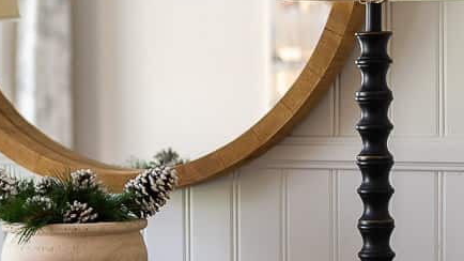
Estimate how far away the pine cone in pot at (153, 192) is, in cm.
216.0
